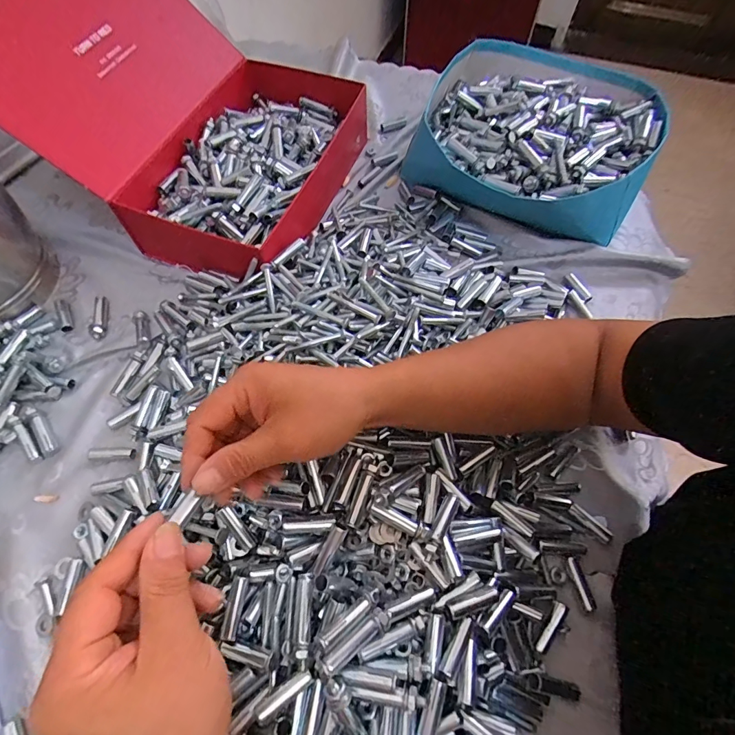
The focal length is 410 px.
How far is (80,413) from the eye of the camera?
40.4cm

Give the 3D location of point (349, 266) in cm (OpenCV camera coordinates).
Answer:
(-1.9, -10.5, 42.3)

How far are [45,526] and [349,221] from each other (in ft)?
1.415

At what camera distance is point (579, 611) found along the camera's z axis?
0.329 metres

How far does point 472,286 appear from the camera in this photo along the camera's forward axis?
43.5 cm

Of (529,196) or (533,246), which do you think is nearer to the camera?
(529,196)

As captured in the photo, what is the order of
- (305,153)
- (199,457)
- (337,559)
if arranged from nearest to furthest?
1. (199,457)
2. (337,559)
3. (305,153)

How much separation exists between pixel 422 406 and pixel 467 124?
39.6 cm

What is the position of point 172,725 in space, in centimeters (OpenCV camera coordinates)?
(-8.7, 16.0, 18.3)

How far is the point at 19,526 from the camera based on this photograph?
0.347 m

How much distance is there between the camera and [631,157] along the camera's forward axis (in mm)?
458

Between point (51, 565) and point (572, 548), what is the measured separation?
0.437 metres

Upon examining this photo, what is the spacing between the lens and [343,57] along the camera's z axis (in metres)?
0.667

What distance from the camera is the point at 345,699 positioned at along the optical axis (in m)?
0.260

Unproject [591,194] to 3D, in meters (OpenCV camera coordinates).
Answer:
(0.237, -0.183, 0.432)

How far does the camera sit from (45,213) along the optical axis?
0.534m

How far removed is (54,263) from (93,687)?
477mm

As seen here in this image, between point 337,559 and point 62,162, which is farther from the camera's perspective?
point 62,162

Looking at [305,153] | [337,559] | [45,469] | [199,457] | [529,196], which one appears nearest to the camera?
[199,457]

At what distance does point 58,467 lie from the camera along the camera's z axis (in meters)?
0.377

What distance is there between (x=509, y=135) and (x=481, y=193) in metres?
0.077

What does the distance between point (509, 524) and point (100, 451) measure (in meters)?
0.369

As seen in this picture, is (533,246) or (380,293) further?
(533,246)
